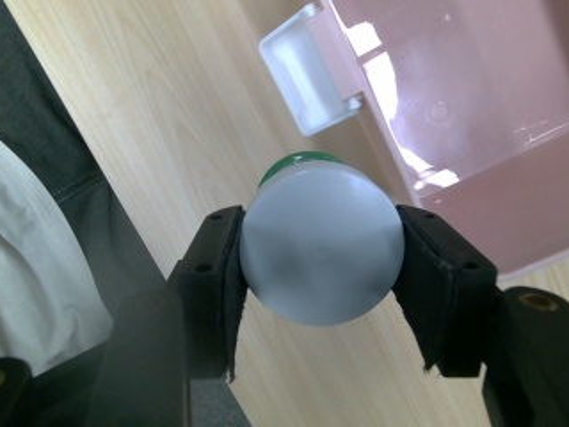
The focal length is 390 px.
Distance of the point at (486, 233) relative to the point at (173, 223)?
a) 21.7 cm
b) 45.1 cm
a) 21.7 cm
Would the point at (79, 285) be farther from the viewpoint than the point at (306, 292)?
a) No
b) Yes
b) Yes
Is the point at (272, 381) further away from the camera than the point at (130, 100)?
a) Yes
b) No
a) Yes
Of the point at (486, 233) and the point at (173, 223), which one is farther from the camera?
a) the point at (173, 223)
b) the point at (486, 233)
a) the point at (173, 223)
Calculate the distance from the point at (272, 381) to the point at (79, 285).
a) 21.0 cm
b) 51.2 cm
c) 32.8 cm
a) 21.0 cm
